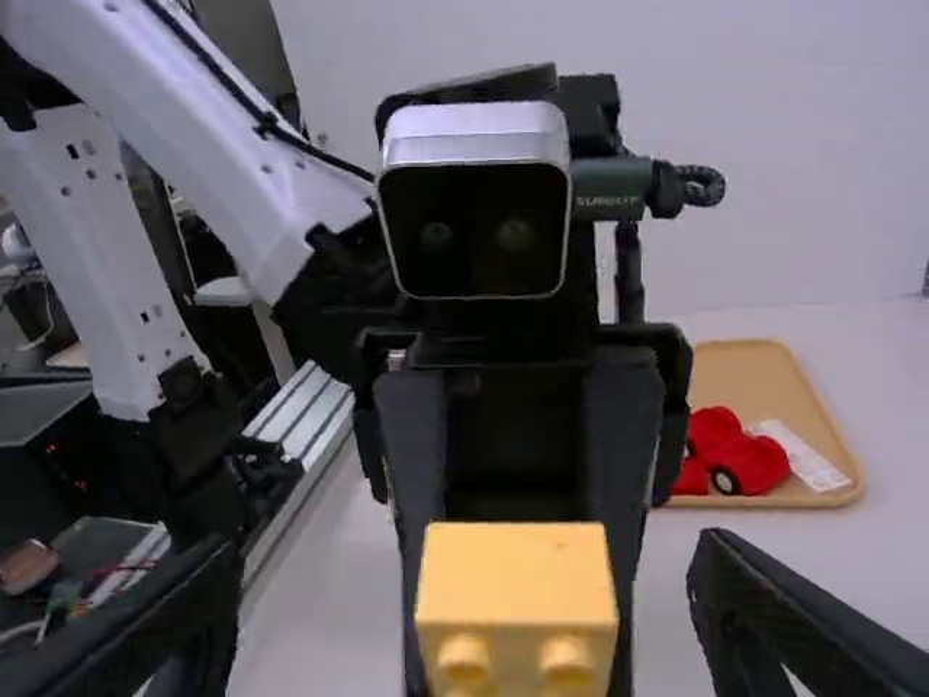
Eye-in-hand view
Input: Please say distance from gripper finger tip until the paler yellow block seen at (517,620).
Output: ~1.3 centimetres
